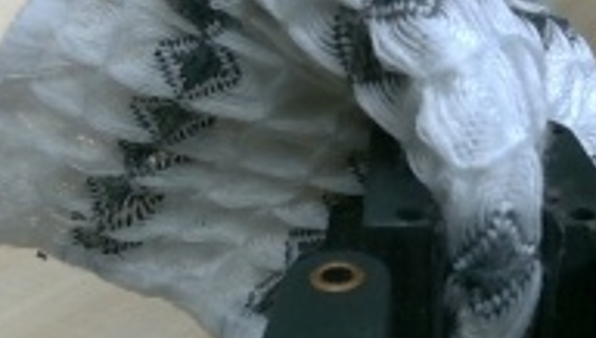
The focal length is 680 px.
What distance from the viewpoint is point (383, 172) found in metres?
0.08

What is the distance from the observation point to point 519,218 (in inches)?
2.88

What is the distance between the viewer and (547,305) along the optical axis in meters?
0.07

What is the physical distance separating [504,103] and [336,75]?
0.03 m

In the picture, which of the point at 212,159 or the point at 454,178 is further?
the point at 212,159

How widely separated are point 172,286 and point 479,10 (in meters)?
0.07

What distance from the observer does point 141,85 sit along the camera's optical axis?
9.4cm

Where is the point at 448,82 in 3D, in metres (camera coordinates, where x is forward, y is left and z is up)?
(0.074, -0.017, 0.010)

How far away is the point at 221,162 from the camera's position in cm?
10.2

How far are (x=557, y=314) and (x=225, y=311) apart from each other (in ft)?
0.19

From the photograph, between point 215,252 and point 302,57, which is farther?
point 215,252

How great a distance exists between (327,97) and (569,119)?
0.04 meters

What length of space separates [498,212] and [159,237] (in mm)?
56

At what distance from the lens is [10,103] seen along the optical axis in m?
0.10

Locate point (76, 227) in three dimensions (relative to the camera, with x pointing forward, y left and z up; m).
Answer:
(0.108, 0.032, -0.009)

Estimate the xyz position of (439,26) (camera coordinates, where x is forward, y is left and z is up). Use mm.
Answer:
(74, -16, 16)

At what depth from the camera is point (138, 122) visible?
98 millimetres

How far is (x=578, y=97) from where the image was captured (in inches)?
4.04

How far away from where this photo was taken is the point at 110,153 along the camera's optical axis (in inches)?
3.98

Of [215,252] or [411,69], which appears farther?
[215,252]

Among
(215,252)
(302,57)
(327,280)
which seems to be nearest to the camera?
(327,280)

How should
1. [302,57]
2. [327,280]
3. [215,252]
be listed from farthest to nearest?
[215,252]
[302,57]
[327,280]
